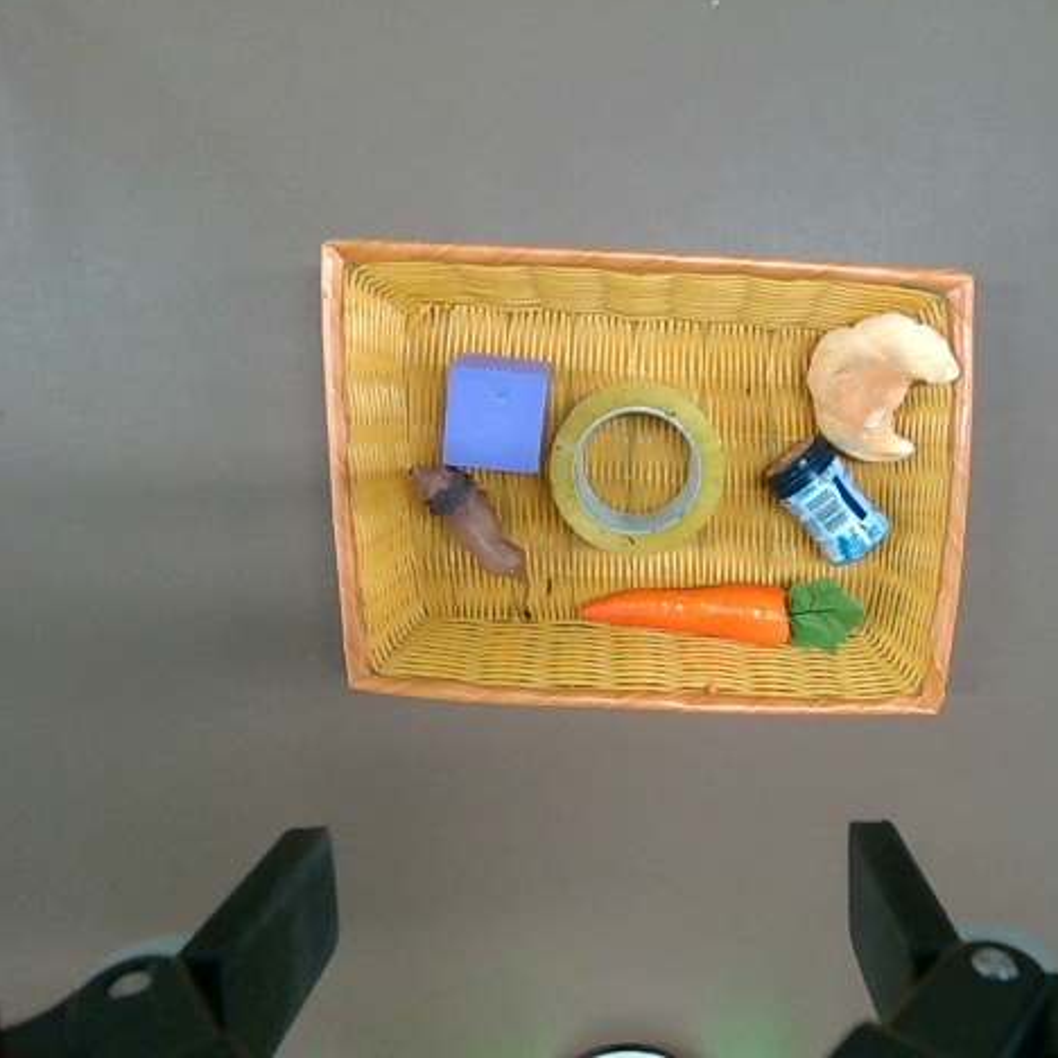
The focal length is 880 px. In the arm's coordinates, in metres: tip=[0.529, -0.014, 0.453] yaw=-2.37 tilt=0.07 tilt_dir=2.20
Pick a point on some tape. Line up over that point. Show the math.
Tape: pixel (625, 532)
Where the gripper would land: (636, 486)
Gap right in the image ≈ -0.007 m
Gap up in the image ≈ -0.024 m
Image right, in the arm's axes = (cos(yaw), sin(yaw)) = (cos(-2.37), sin(-2.37)) = (-0.717, -0.697)
Image up, in the arm's axes = (-sin(yaw), cos(yaw)) = (0.697, -0.717)
Move = gap right × image right + gap up × image up = -0.007 × (-0.717, -0.697) + (-0.024) × (0.697, -0.717) = (-0.012, 0.022) m
Target = tip + move = (0.529, -0.014) + (-0.012, 0.022) = (0.517, 0.008) m
Length of the move = √((-0.012)² + 0.022²) = 0.025 m
Lined up already (within 0.02 m)? 0.025 ≥ 0.02, so no
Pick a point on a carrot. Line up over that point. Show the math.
Carrot: pixel (814, 616)
Where the gripper would land: (636, 486)
Gap right in the image ≈ 0.117 m
Gap up in the image ≈ -0.083 m
Image right, in the arm's axes = (cos(yaw), sin(yaw)) = (cos(-2.37), sin(-2.37)) = (-0.717, -0.697)
Image up, in the arm's axes = (-sin(yaw), cos(yaw)) = (0.697, -0.717)
Move = gap right × image right + gap up × image up = 0.117 × (-0.717, -0.697) + (-0.083) × (0.697, -0.717) = (-0.142, -0.022) m
Target = tip + move = (0.529, -0.014) + (-0.142, -0.022) = (0.387, -0.036) m
Length of the move = √((-0.142)² + (-0.022)²) = 0.144 m
Lined up already (within 0.02 m)? 0.144 ≥ 0.02, so no
